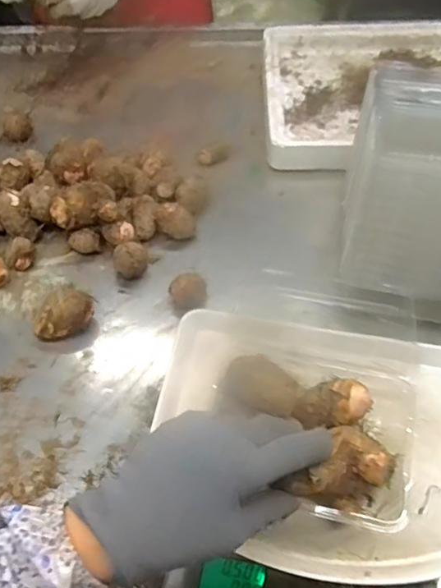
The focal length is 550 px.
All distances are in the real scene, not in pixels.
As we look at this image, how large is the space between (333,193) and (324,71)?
270 millimetres

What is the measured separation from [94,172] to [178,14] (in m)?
0.483

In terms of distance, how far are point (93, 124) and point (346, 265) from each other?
50.5 cm

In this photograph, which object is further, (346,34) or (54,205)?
(346,34)

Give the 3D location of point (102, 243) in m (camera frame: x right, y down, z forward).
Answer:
(-0.163, -0.067, 0.770)

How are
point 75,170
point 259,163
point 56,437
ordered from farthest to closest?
point 259,163 > point 75,170 > point 56,437

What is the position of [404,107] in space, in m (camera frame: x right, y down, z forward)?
(0.197, -0.197, 0.658)

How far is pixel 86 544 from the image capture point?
0.947ft

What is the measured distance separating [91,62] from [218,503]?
94.2cm

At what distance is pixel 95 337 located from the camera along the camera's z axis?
2.291 feet

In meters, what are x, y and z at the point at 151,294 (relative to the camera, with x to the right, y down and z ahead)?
(-0.093, 0.002, 0.743)

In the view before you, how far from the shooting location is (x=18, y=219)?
2.492 ft

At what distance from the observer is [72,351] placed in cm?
68.0

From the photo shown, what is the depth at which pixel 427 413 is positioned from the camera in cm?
52.2

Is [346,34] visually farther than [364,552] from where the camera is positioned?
Yes

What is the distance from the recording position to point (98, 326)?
707mm

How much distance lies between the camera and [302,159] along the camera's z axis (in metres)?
0.873

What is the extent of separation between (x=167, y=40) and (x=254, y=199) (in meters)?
0.410

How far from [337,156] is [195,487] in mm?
666

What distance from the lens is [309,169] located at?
882 mm

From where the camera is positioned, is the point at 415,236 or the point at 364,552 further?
the point at 415,236

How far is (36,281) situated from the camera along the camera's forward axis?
2.456 ft

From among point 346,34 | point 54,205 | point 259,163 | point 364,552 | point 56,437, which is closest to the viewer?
point 364,552
